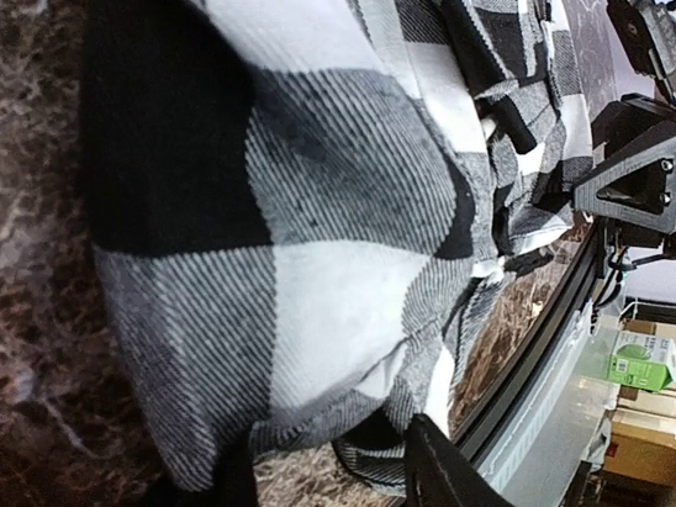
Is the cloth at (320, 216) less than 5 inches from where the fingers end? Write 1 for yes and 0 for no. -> 1
